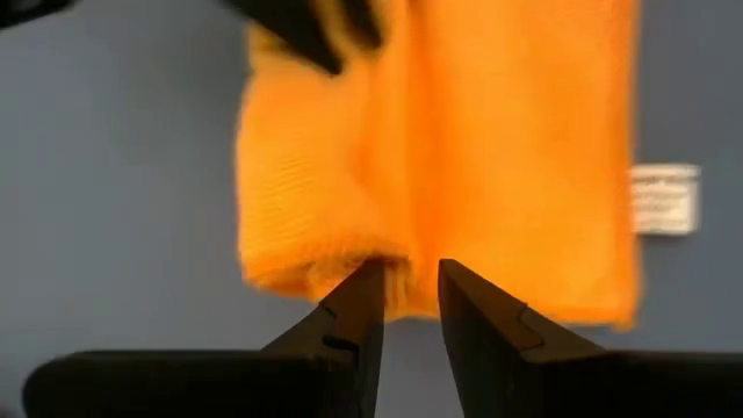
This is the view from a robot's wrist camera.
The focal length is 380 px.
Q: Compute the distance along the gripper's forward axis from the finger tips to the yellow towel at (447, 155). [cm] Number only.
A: 4.9
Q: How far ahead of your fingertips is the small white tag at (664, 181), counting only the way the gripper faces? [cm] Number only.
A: 2.7
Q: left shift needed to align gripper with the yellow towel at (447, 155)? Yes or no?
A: no
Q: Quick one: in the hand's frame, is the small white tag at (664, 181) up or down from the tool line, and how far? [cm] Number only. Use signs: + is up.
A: 2.1
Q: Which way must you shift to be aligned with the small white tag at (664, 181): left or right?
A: right
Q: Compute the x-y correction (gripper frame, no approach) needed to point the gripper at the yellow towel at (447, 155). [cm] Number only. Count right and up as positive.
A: (1.8, 2.5)
